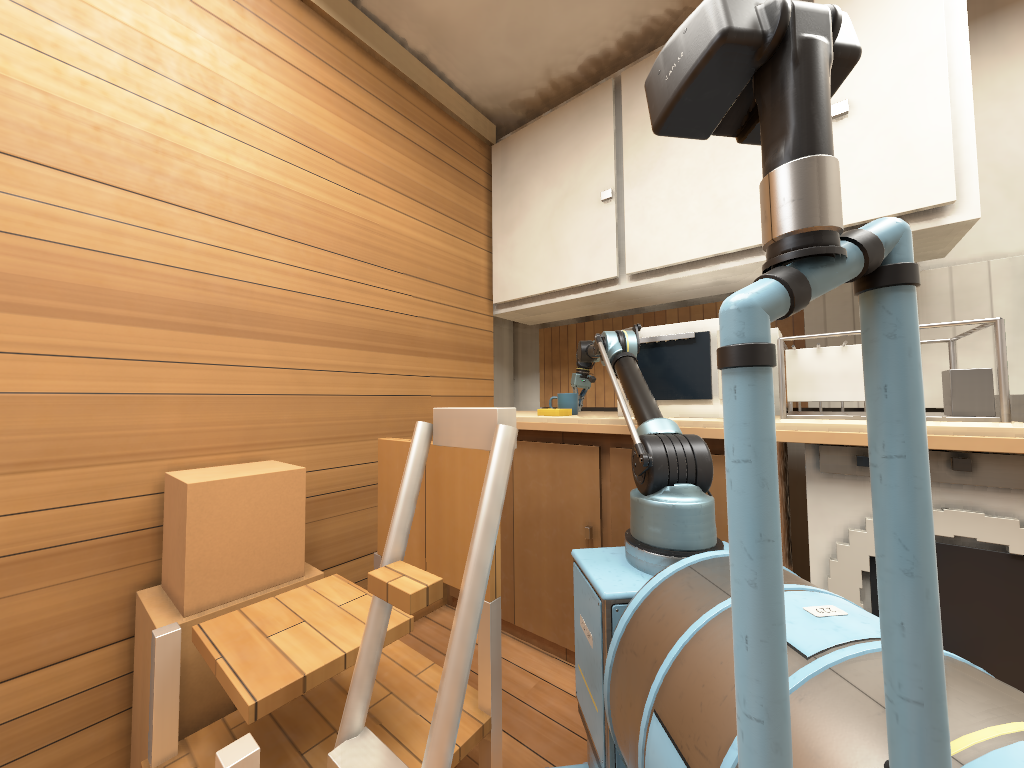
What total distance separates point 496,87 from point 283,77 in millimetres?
1066

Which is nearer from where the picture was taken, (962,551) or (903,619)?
(903,619)

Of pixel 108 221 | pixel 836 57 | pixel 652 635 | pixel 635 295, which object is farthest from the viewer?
pixel 635 295

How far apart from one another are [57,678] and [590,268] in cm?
205.3

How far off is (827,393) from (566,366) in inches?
54.39

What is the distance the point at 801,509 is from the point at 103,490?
2.430 m

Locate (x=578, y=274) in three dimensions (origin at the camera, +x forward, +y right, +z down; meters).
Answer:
(1.776, 0.310, -0.511)

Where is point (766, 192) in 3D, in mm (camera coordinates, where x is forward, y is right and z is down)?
(291, 195, -146)

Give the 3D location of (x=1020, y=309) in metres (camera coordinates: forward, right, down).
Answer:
(1.295, 1.729, -0.253)

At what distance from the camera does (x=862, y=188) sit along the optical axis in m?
1.168

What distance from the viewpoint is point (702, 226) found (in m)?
1.448

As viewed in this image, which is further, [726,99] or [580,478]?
[580,478]

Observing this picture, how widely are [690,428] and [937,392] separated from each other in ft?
3.622

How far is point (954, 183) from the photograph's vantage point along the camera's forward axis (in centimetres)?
105.0

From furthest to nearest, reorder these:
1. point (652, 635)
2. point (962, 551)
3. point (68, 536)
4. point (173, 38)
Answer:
point (173, 38)
point (68, 536)
point (962, 551)
point (652, 635)

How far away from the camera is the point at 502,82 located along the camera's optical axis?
6.353ft

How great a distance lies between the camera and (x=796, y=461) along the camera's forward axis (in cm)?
169.4

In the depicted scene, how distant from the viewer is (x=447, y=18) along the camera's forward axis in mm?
1610

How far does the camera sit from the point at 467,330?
6.519 feet

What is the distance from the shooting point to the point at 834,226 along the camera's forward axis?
0.266 m

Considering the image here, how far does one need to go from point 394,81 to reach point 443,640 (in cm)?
239.1

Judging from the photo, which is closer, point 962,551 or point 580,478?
point 962,551

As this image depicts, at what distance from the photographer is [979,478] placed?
0.814 metres
